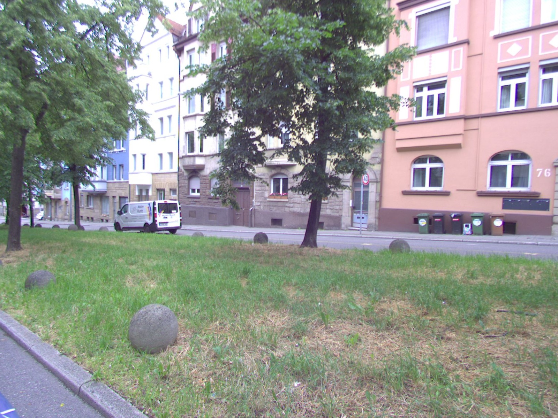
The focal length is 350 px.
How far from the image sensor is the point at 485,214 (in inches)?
603

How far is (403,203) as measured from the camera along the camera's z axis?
1776 centimetres

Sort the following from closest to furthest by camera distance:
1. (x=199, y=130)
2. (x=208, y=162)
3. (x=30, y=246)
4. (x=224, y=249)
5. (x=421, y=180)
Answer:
(x=199, y=130) < (x=224, y=249) < (x=30, y=246) < (x=421, y=180) < (x=208, y=162)

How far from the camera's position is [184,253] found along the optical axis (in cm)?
892

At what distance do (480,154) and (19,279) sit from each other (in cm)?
1692

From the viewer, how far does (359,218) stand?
19.5 metres

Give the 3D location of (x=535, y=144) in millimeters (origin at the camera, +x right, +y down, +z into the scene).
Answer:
(10123, -2498, 14501)

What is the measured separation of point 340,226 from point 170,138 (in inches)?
710

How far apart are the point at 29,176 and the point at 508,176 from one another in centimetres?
2685

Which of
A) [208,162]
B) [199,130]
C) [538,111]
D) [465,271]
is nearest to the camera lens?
[465,271]

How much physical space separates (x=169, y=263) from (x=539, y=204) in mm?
14524

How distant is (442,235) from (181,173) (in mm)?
20919

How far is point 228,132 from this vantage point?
8692 millimetres

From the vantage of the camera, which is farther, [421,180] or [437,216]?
[421,180]

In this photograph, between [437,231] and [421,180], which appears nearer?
[437,231]

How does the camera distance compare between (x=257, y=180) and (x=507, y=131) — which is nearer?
(x=257, y=180)

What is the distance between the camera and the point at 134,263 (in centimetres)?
733

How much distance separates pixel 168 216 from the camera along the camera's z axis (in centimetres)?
1847

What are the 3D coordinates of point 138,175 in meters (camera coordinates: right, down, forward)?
(-13.12, -3.06, 31.74)

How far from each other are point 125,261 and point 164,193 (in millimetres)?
26738

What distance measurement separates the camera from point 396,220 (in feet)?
58.5

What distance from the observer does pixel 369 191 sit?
18.7 metres

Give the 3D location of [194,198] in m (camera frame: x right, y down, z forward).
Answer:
(-7.00, -0.82, 28.23)
